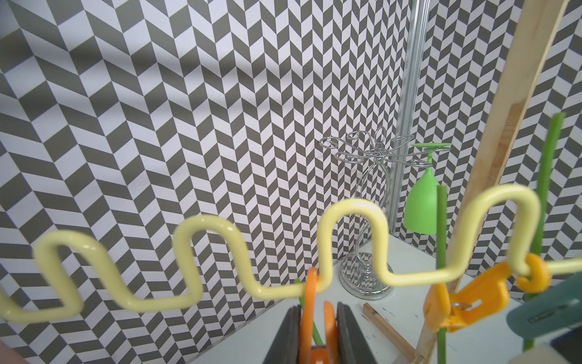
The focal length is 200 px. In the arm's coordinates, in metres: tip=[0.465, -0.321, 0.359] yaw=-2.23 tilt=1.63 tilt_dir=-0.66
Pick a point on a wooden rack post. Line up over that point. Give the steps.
Wooden rack post: at (540, 18)
Where the gripper would land: (308, 310)
Offset right in the picture ≈ 0.195 m
Offset up in the picture ≈ 0.140 m
Picture right, in the arm's axes = (cos(yaw), sin(yaw)) = (cos(-2.23), sin(-2.23)) = (-0.612, -0.790)
Picture up, in the arm's axes = (-sin(yaw), cos(yaw)) = (0.790, -0.612)
Move = offset right × picture right + offset up × picture up = 0.195 × (-0.612, -0.790) + 0.140 × (0.790, -0.612) = (-0.009, -0.240) m
New position = tip + move = (0.465, -0.321) + (-0.009, -0.240) = (0.456, -0.561) m
Distance to move = √((-0.009)² + (-0.240)²) = 0.240 m
Lined up to begin with (within 0.02 m)? 0.240 ≥ 0.02, so no
